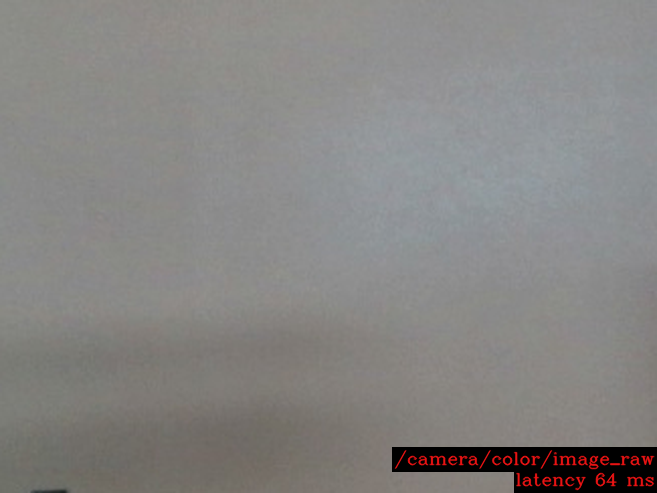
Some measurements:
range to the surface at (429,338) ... 24.2 inches
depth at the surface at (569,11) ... 23.9 inches
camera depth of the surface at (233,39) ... 24.3 inches
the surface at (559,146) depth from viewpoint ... 23.9 inches
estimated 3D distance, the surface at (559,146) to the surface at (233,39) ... 10.7 inches
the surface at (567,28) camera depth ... 23.9 inches
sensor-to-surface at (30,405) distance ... 24.6 inches
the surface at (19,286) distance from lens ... 24.6 inches
